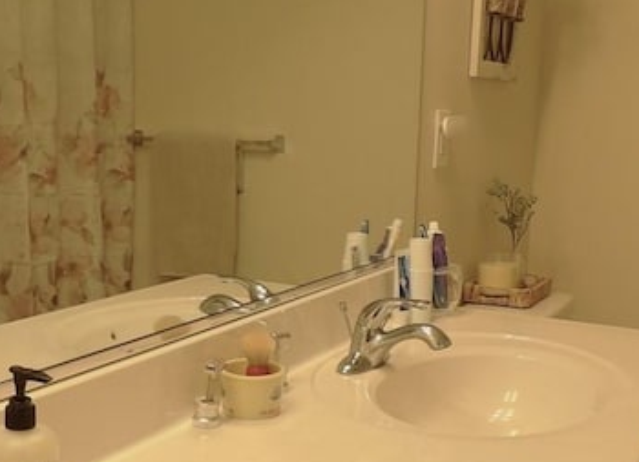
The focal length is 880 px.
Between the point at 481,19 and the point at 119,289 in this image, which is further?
the point at 481,19

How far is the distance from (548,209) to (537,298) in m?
0.54

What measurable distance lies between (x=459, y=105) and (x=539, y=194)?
2.60ft

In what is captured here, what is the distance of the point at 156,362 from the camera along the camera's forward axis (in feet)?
3.77

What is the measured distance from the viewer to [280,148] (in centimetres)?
161

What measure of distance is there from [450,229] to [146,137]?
3.62ft

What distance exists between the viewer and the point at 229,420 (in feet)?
3.98

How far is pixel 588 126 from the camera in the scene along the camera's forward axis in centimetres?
276

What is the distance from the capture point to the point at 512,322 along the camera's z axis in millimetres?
1924

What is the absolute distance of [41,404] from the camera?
3.13ft

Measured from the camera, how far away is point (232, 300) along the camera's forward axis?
144 cm

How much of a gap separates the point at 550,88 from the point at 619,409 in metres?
1.63

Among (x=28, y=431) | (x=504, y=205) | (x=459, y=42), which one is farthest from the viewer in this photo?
(x=504, y=205)

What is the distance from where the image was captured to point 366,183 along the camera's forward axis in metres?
1.83

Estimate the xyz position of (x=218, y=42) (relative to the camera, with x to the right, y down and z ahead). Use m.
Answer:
(-0.17, -0.30, 1.43)

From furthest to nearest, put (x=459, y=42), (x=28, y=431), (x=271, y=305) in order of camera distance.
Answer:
(x=459, y=42) → (x=271, y=305) → (x=28, y=431)

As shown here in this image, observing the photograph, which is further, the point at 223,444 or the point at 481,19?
the point at 481,19

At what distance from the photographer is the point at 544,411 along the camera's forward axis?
1.63 m

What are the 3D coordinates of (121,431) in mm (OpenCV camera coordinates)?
(-247, 250, 1074)

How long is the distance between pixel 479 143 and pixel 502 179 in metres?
0.26

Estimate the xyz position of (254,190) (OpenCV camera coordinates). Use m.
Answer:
(-0.12, -0.07, 1.55)

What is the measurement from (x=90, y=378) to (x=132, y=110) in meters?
0.41
